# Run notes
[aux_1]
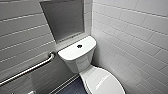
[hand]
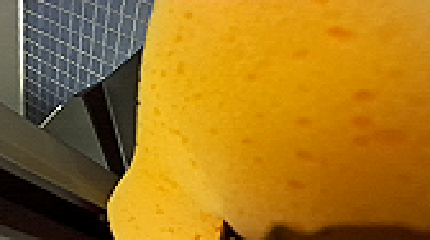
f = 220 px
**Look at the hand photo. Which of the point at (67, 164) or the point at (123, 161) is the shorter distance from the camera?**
The point at (67, 164) is nearer the lens.

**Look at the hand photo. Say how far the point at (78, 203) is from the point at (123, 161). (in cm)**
My estimate is 22.2 centimetres.

